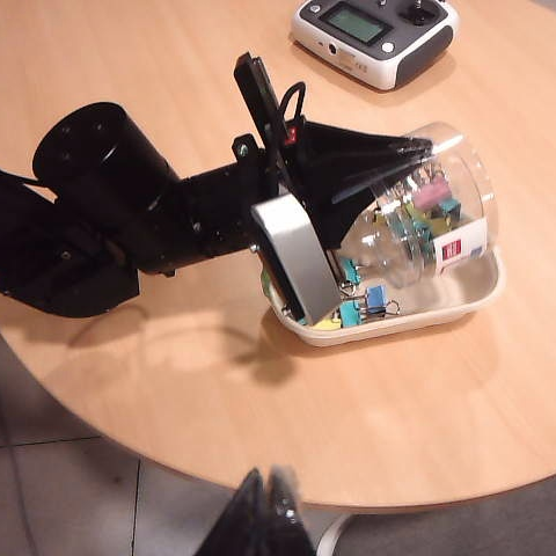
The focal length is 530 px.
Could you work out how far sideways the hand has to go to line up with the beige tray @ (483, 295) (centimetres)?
right by 14.1
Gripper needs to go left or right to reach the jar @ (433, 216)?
right
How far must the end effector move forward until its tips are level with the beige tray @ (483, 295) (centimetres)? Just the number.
29.0
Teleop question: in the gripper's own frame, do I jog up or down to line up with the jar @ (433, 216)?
down
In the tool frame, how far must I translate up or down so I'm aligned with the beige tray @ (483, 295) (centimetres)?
down by 15.0
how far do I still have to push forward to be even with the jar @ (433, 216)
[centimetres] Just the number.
24.4
